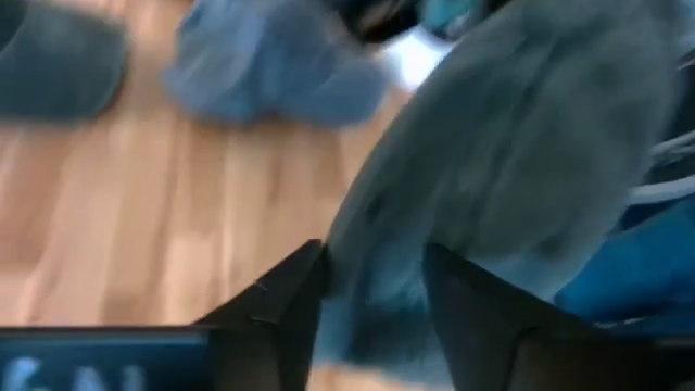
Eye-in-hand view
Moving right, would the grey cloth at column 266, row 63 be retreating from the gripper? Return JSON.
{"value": false}
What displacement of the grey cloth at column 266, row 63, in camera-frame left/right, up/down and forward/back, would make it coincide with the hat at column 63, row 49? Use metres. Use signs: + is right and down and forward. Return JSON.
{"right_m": -0.17, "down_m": 0.00, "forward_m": -0.03}
